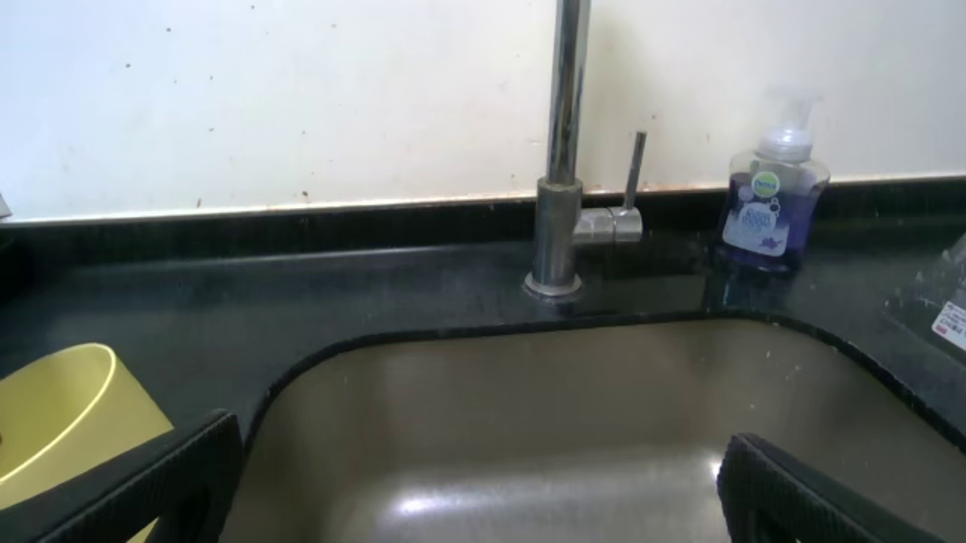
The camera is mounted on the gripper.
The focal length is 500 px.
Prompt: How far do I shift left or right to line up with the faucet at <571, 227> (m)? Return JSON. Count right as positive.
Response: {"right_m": 0.069}

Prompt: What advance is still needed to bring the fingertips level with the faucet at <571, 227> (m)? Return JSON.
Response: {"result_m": 0.314}

